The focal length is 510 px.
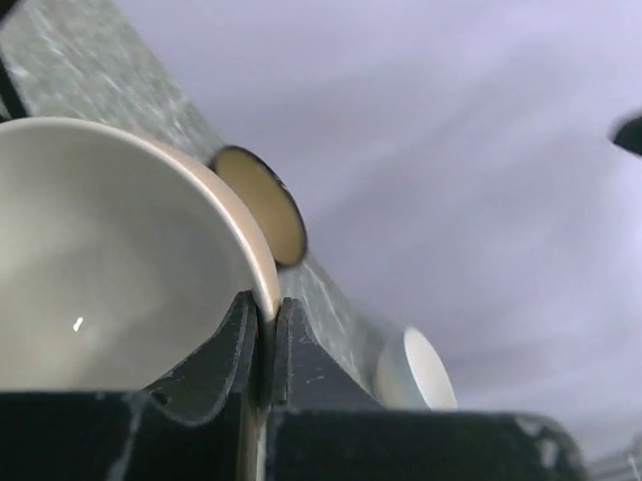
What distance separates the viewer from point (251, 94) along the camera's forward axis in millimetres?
592

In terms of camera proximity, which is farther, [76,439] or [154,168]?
[154,168]

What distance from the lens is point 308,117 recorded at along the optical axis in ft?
1.96

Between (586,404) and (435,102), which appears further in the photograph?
(586,404)

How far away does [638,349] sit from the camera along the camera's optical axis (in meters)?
0.69

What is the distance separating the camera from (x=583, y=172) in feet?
1.93

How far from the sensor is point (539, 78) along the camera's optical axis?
548 mm

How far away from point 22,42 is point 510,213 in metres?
0.53

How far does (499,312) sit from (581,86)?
297mm

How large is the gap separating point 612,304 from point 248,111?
517 mm

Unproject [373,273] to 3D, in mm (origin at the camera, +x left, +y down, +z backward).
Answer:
(-70, 44, -685)

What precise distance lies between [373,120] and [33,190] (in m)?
0.48

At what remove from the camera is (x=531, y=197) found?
0.61 m

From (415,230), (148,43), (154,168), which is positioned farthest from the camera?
(415,230)

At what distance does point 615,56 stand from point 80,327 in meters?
0.56

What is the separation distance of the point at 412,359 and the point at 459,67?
344mm

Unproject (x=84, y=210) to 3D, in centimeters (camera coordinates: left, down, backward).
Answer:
(7.7, -1.0, -16.2)

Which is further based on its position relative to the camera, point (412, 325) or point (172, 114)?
point (412, 325)

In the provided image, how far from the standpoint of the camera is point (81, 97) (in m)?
0.42

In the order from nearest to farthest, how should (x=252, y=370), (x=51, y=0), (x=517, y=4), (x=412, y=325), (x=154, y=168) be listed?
1. (x=252, y=370)
2. (x=154, y=168)
3. (x=51, y=0)
4. (x=517, y=4)
5. (x=412, y=325)

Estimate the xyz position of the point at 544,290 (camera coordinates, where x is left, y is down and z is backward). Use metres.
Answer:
(-0.286, 0.064, -0.666)

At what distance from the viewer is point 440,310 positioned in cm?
70.1

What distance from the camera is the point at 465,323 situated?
0.70 meters
